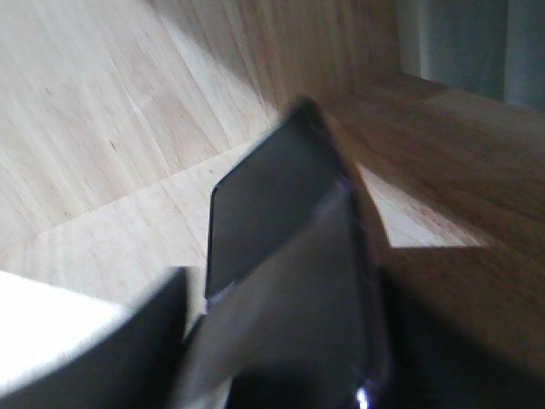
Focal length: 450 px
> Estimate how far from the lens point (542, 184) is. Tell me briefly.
Depth: 201 mm.
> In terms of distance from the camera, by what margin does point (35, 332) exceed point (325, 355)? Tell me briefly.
Approximately 105 mm.
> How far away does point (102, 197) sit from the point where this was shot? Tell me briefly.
About 269 mm.
